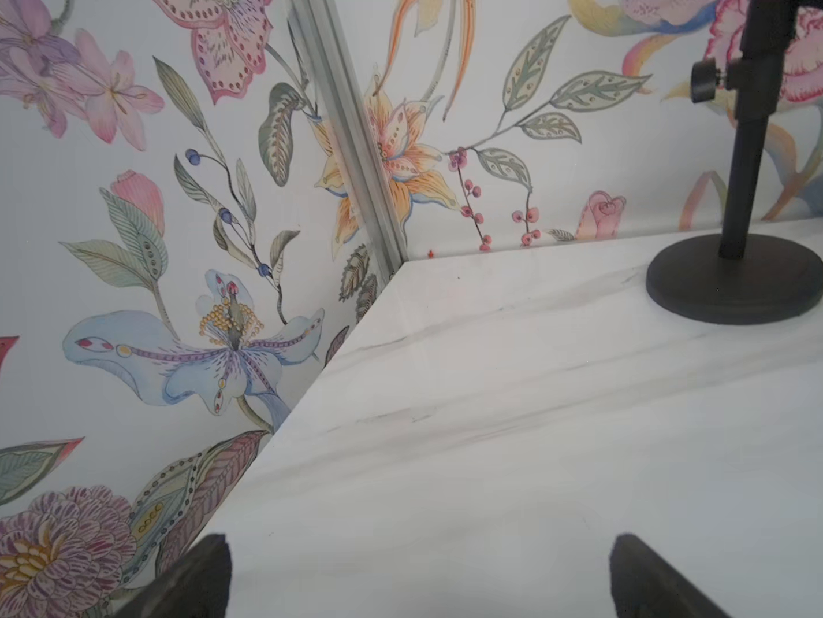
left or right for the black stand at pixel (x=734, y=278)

right

